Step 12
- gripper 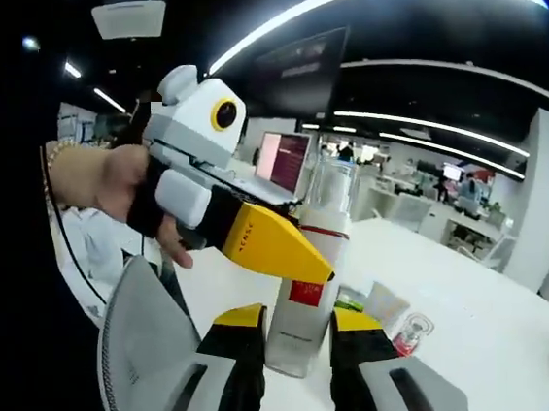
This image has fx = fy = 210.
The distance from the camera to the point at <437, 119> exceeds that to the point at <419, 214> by 1.713 m.
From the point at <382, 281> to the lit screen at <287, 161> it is 0.564 m.
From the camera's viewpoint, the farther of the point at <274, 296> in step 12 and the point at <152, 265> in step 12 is the point at <152, 265> in step 12.
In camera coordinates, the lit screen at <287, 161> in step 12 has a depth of 0.803 m.
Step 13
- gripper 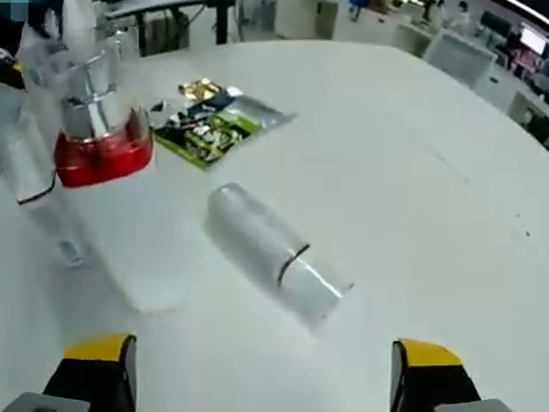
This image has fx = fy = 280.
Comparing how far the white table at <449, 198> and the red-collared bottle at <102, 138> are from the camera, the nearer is the red-collared bottle.
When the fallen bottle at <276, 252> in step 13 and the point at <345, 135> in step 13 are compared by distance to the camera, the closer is the fallen bottle at <276, 252> in step 13.
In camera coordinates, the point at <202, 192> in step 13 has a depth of 0.252 m.
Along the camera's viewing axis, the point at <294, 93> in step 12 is 0.649 m out.
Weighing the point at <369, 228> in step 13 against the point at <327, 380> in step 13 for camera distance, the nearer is the point at <327, 380> in step 13.
